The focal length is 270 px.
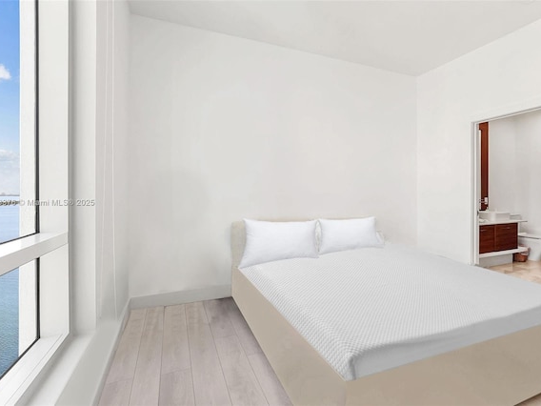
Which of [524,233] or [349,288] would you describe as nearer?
[349,288]

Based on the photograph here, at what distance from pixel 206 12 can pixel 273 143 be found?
1.34 m

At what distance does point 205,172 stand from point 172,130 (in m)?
0.50

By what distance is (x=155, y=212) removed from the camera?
2.60 meters

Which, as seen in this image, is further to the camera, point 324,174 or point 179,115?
point 324,174

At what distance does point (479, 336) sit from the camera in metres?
1.24

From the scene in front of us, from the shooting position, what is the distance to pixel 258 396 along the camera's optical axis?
143 cm

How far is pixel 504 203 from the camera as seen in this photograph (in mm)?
4585

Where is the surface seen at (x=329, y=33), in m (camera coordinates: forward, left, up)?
(2.78, -0.60, 1.73)

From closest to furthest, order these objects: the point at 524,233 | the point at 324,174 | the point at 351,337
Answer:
the point at 351,337, the point at 324,174, the point at 524,233

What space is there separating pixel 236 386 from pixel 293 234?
1.31m

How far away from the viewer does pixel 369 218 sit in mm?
2948

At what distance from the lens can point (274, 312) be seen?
5.39 feet

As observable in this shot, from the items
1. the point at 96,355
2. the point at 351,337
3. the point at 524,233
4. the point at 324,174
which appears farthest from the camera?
the point at 524,233

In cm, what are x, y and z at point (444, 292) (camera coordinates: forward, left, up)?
(161, -104, -53)

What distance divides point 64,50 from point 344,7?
86.3 inches

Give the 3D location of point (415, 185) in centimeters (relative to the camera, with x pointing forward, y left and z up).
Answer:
(378, -205, 25)

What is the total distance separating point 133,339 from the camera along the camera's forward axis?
2004 mm

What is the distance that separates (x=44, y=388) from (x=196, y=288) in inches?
66.8

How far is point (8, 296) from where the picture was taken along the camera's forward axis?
3.58 ft

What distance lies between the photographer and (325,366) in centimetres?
112

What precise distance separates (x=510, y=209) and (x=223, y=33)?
17.2 ft

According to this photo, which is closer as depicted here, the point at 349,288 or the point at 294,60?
the point at 349,288
